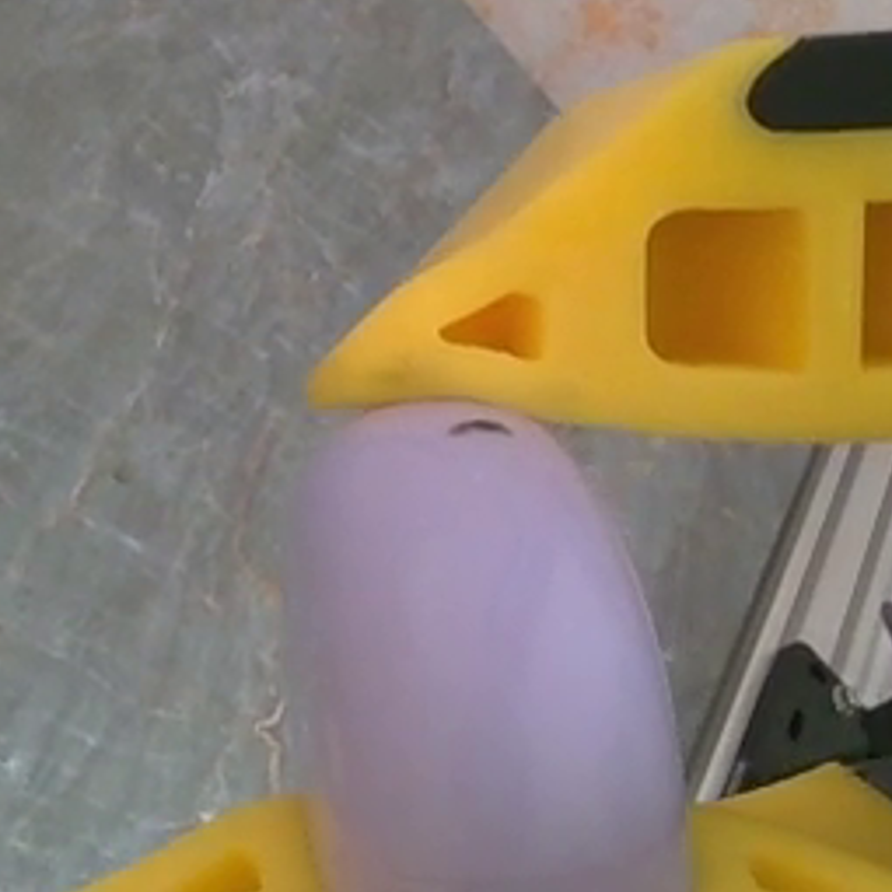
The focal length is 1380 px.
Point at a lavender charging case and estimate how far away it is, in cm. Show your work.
Pixel: (477, 687)
Endpoints: (311, 819), (682, 767)
Apparent size = sqrt((682 - 311)^2 + (819 - 767)^2) = 375 px
True size ≈ 2.0 cm
Depth = focal length * true size / apparent size = 1380 * 2.0 / 375 = 7.4 cm
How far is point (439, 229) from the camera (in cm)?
59.4
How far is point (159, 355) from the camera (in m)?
0.464
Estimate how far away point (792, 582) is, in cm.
63.6
